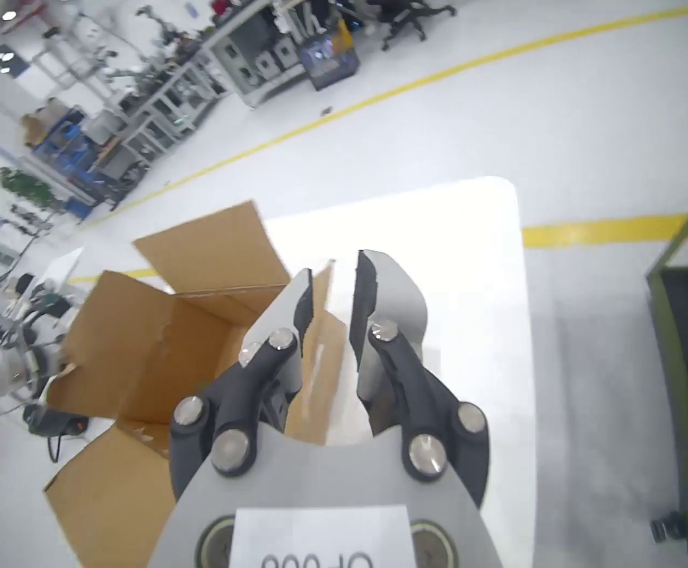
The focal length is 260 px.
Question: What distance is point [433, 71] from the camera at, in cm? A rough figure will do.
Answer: 176 cm.

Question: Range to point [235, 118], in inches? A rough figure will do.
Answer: 132 in.

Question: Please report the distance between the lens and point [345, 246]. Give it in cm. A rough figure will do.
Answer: 56 cm.

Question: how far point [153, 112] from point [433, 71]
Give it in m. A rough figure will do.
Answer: 4.50 m.

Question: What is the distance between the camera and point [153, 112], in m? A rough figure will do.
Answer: 3.89 m.

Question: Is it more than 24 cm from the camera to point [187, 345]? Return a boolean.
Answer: True

